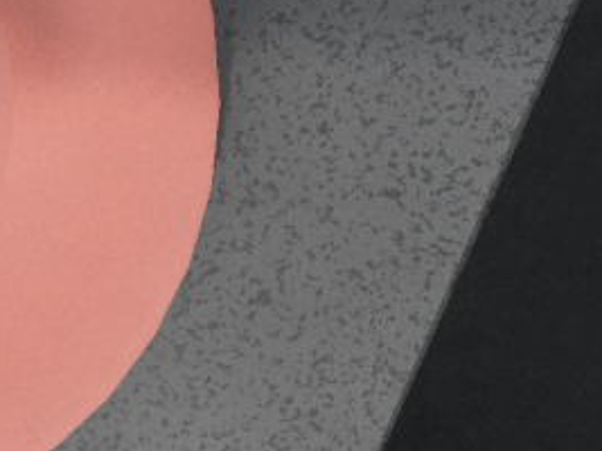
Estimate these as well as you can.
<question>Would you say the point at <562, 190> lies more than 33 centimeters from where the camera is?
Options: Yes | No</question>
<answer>Yes</answer>
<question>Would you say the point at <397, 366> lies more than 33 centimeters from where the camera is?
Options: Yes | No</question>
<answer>No</answer>
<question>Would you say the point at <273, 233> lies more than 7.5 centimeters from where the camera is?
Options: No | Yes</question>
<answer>Yes</answer>
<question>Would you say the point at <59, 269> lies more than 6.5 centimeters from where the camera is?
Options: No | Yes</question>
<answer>Yes</answer>
